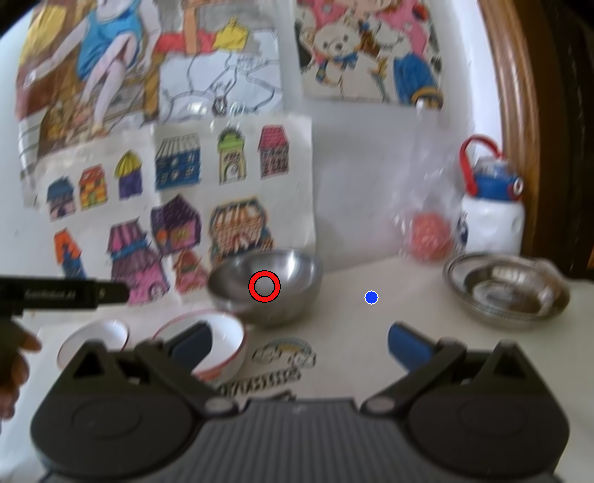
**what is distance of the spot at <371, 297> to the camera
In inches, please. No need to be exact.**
13 inches

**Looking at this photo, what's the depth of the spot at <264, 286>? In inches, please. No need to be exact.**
12 inches

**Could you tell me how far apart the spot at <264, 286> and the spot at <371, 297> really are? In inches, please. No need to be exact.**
5 inches

